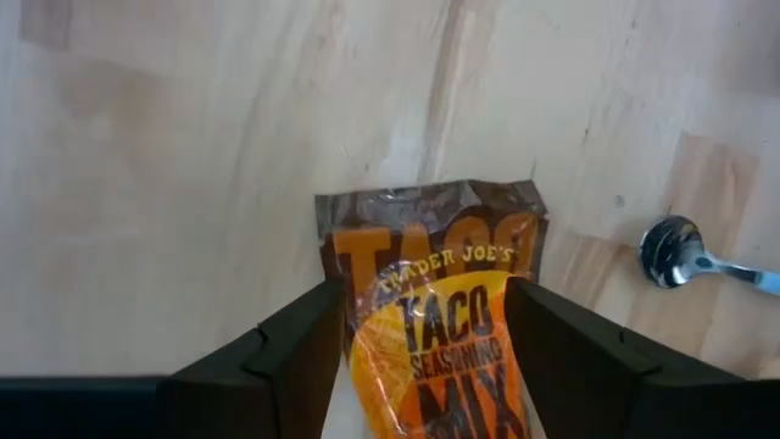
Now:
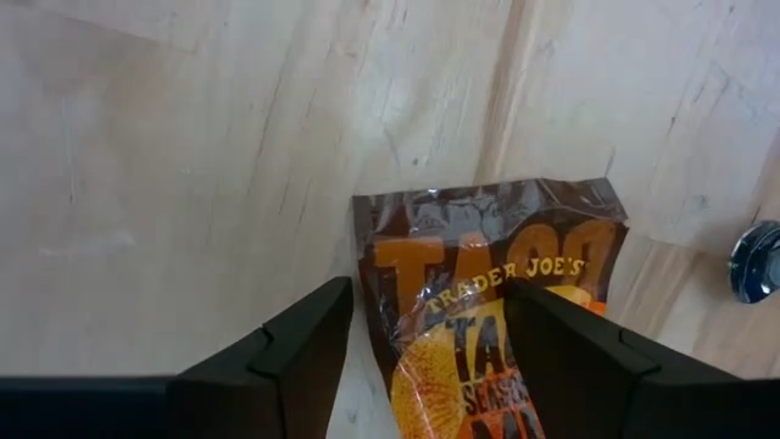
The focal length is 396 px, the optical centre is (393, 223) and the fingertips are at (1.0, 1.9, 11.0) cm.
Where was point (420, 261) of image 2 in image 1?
[371, 248]
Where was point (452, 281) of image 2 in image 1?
[398, 265]
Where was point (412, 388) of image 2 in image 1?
[367, 356]
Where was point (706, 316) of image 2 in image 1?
[635, 301]
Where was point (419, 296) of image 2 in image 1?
[372, 278]
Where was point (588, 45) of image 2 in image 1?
[507, 74]
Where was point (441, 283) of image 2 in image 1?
[389, 267]
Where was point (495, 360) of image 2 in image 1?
[440, 334]
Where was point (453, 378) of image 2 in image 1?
[403, 349]
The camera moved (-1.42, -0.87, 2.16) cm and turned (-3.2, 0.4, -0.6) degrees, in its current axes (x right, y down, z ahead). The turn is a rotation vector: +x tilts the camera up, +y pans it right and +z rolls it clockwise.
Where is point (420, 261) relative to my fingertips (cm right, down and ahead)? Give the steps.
In image 1: (371, 248)
Lens distortion: small
With the camera's turn undone = (371, 248) rotated by (3.2, -0.4, 0.6) degrees = (368, 226)
Shift in x = 368 - 420 = -52 px
Pixels from centre = 368 - 393 = -25 px
Depth = (focal length * move right - pixels from centre * move ahead) / shift = (396 * (-1.42) - (-25) * 2.16) / (-52) = (-562.32 - (-54)) / (-52) = -508.32 / (-52) = 9.8 cm
Right of the camera = (x - centre x) * depth / focal length = (420 - 393) * 9.8 / 396 = 0.7 cm
Down from the camera = (y - centre y) * depth / focal length = (261 - 223) * 9.8 / 396 = 0.9 cm
From the fingertips = (right, down, depth) - fingertips = (0.7, 0.9, 9.8) - (1.0, 1.9, 11.0) = (-0.3, -1.0, -1.2) cm
Between the fingers? maybe
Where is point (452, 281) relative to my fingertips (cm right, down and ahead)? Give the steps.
In image 1: (398, 265)
Lens distortion: small
With the camera's turn undone = (398, 265) rotated by (3.2, -0.4, 0.6) degrees = (395, 243)
Shift in x = 395 - 452 = -57 px
Pixels from centre = 395 - 393 = 2 px
Depth = (focal length * move right - pixels from centre * move ahead) / shift = (396 * (-1.42) - 2 * 2.16) / (-57) = (-562.32 - 4.32) / (-57) = -566.64 / (-57) = 9.9 cm
Right of the camera = (x - centre x) * depth / focal length = (452 - 393) * 9.9 / 396 = 1.5 cm
Down from the camera = (y - centre y) * depth / focal length = (281 - 223) * 9.9 / 396 = 1.5 cm
From the fingertips = (right, down, depth) - fingertips = (1.5, 1.5, 9.9) - (1.0, 1.9, 11.0) = (0.5, -0.4, -1.1) cm
Between the fingers? yes
